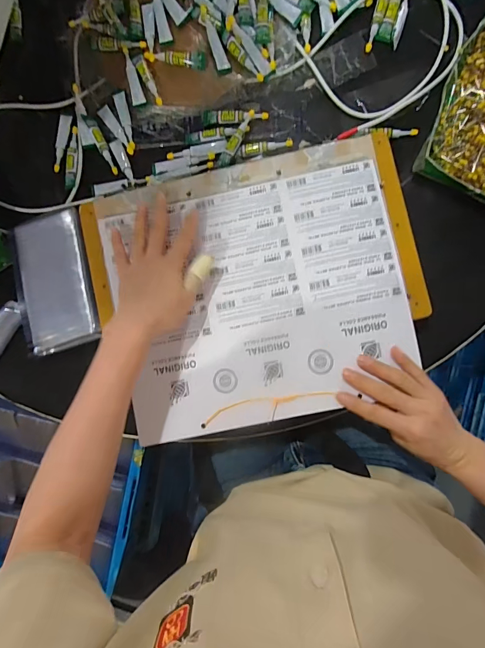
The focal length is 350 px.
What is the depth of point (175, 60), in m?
0.440
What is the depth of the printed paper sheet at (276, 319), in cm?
40.1
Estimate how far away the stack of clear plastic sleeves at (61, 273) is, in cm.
43.2
